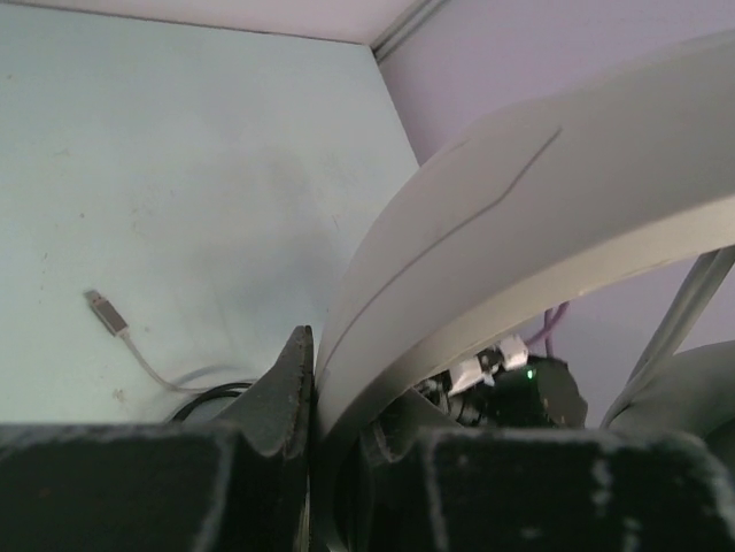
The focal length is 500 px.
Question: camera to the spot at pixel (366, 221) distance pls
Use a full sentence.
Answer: The spot at pixel (366, 221) sits 0.776 m from the camera.

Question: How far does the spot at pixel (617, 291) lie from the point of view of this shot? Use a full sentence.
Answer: The distance from the camera to the spot at pixel (617, 291) is 0.778 m.

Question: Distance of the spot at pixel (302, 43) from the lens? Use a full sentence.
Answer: The spot at pixel (302, 43) sits 0.801 m from the camera.

